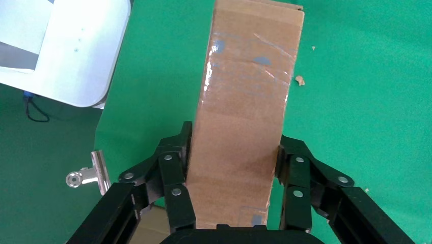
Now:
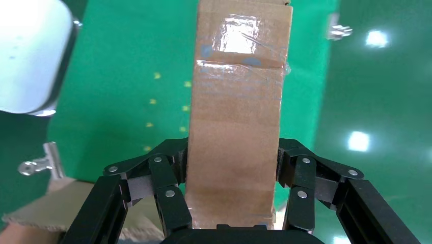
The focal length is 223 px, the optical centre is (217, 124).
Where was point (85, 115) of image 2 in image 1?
[134, 119]
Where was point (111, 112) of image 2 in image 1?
[164, 116]
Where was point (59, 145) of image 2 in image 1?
[106, 153]
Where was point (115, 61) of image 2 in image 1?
[170, 49]
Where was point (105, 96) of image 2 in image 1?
[158, 96]
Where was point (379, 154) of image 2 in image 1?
out of view
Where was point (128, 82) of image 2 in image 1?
[185, 77]
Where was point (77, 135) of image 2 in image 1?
[124, 144]
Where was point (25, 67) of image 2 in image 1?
[87, 60]
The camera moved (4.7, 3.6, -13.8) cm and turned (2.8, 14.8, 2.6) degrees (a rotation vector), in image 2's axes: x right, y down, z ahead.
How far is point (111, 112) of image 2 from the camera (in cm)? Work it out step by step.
Match in image 1: (164, 116)
Lens distortion: small
Without the rotation = (164, 116) rotated by (-2.8, -14.8, -2.6) degrees = (98, 131)
Disparity in y = 131 - 112 = 19 px
Pixels from centre = 131 - 124 = 7 px
Depth = (focal length · move down - pixels from centre · move ahead) / disparity = (223 · 3.6 - 7 · (-13.8)) / 19 = (802.8 - (-96.6)) / 19 = 899.4 / 19 = 47.3 cm
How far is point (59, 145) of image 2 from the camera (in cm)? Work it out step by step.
Match in image 1: (106, 153)
Lens distortion: small
Without the rotation = (106, 153) rotated by (-2.8, -14.8, -2.6) degrees = (22, 178)
Disparity in x = 22 - 59 = -37 px
Pixels from centre = 22 - 217 = -195 px
Depth = (focal length · move right - pixels from centre · move ahead) / disparity = (223 · 4.7 - (-195) · (-13.8)) / (-37) = (1048.1 - 2691) / (-37) = -1642.9 / (-37) = 44.4 cm
